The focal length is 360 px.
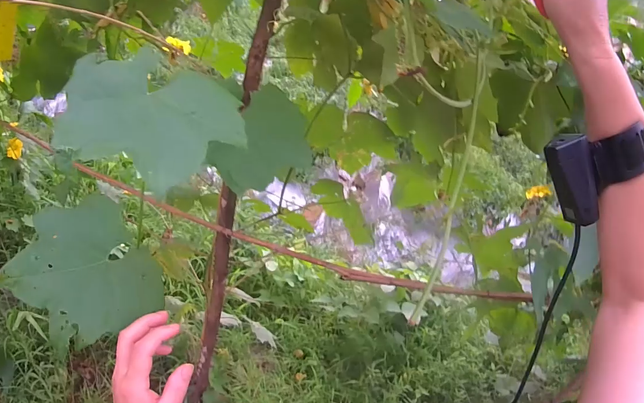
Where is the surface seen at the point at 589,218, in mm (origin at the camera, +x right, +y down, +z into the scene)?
(203, 22, 216)

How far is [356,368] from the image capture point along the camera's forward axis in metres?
1.571

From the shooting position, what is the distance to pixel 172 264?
36.33 inches

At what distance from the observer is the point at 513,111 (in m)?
0.585

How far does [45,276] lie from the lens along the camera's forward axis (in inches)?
10.83

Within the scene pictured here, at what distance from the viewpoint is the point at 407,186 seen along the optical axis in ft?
2.600

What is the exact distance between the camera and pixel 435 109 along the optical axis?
68.2 cm

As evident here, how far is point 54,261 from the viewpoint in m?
0.291

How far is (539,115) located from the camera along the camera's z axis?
582mm

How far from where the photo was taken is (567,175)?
214 mm
